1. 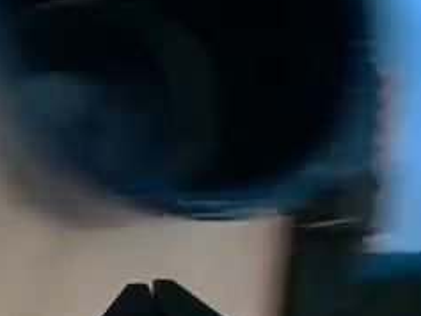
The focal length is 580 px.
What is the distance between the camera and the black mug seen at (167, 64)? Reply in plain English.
The distance from the camera to the black mug seen at (167, 64) is 37.2cm.
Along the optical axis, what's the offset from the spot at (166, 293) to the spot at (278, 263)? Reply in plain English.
The spot at (278, 263) is more remote from the camera than the spot at (166, 293) by 31.0cm.
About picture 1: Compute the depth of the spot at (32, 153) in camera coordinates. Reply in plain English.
In camera coordinates, the spot at (32, 153) has a depth of 34.6cm.
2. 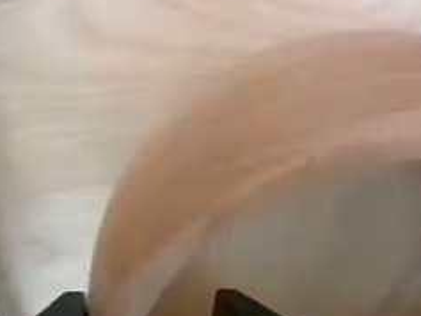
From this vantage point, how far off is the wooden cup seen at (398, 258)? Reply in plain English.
The camera sees the wooden cup seen at (398, 258) at a depth of 14.4cm.
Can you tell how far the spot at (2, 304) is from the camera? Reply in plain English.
From where the picture was taken, the spot at (2, 304) is about 15.6cm away.
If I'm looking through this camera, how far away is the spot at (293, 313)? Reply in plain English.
The camera is separated from the spot at (293, 313) by 14.6cm.
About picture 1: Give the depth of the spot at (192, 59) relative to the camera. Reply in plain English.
Measured from the camera, the spot at (192, 59) is 37.4cm away.
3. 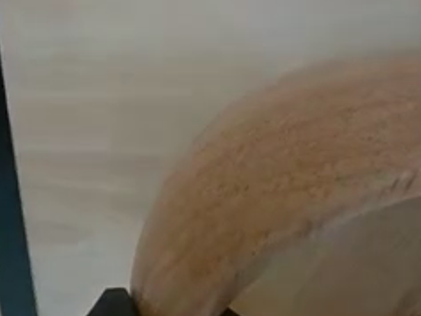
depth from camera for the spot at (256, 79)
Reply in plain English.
The camera is separated from the spot at (256, 79) by 19.8cm.
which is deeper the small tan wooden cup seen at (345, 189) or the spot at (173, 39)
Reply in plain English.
Of the small tan wooden cup seen at (345, 189) and the spot at (173, 39), the one with the larger depth is the spot at (173, 39).
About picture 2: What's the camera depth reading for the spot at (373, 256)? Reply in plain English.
From where the picture was taken, the spot at (373, 256) is about 14.4cm away.
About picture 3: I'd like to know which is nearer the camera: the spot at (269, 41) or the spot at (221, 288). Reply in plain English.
Of the spot at (269, 41) and the spot at (221, 288), the lower depth value goes to the spot at (221, 288).
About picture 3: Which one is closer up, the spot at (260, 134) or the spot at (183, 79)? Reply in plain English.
Between the spot at (260, 134) and the spot at (183, 79), the one more in the foreground is the spot at (260, 134).
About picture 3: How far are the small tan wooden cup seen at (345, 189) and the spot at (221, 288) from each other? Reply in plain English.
The small tan wooden cup seen at (345, 189) and the spot at (221, 288) sit about 2.0cm from each other.
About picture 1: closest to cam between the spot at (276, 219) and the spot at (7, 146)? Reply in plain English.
Between the spot at (276, 219) and the spot at (7, 146), the one closer to the camera is the spot at (7, 146).
